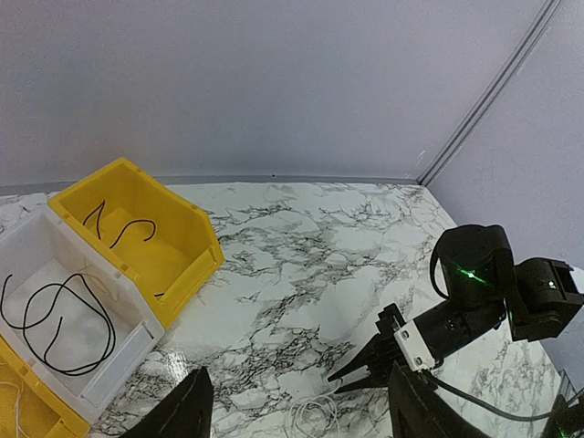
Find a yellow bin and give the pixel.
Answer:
(194, 260)

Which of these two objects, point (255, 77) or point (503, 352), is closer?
point (255, 77)

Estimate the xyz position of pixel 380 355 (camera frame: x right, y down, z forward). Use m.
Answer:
(0.083, 0.129, 0.281)

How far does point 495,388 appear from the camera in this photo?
43.1 centimetres

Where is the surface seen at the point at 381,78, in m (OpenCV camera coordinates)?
(0.157, -0.275, 0.517)

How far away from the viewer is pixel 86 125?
334 millimetres

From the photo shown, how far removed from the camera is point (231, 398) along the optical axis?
0.925ft

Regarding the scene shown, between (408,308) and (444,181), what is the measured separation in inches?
21.55

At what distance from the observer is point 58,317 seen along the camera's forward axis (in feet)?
0.813

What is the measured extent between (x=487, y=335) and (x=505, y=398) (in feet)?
0.459

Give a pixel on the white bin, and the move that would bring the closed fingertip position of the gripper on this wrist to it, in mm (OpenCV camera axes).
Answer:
(128, 350), offset (-154, 60, 141)

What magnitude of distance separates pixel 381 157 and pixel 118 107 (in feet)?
1.928

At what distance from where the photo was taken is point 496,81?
670mm

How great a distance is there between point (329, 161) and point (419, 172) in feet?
1.248

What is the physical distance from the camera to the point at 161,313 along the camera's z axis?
272mm

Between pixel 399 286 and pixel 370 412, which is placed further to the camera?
pixel 399 286

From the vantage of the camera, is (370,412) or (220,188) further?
(220,188)

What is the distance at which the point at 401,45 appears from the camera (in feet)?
1.542

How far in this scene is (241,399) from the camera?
0.937 feet

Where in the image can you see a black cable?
[57,315]
